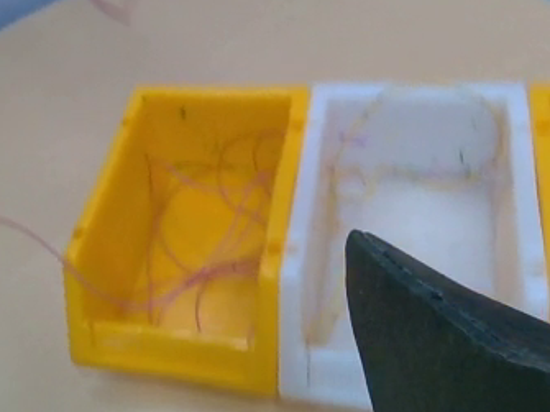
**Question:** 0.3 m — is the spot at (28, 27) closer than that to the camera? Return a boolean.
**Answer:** False

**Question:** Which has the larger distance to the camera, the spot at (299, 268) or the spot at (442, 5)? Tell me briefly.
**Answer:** Farther: the spot at (442, 5)

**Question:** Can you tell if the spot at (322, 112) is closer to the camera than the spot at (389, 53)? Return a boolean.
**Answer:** True

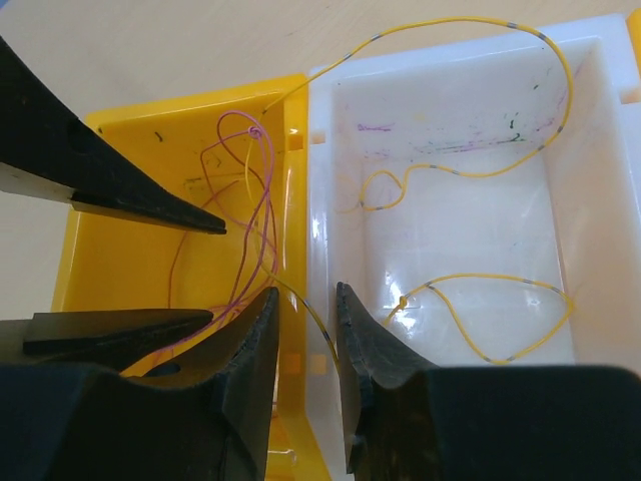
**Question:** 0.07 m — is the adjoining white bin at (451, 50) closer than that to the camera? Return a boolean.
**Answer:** False

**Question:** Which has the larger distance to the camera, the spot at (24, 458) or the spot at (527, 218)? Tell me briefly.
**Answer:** Farther: the spot at (527, 218)

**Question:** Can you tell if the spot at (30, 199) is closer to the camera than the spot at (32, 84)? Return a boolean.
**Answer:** False

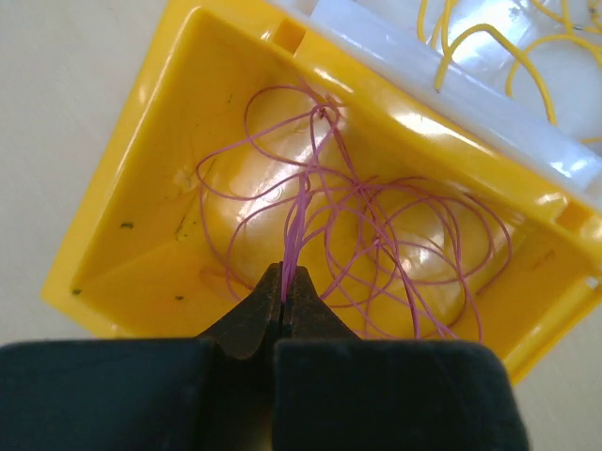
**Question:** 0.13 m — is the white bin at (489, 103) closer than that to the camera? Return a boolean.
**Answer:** True

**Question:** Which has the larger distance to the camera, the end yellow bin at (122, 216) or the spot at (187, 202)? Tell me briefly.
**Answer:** Farther: the spot at (187, 202)

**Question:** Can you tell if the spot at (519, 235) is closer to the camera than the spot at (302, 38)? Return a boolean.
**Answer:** False

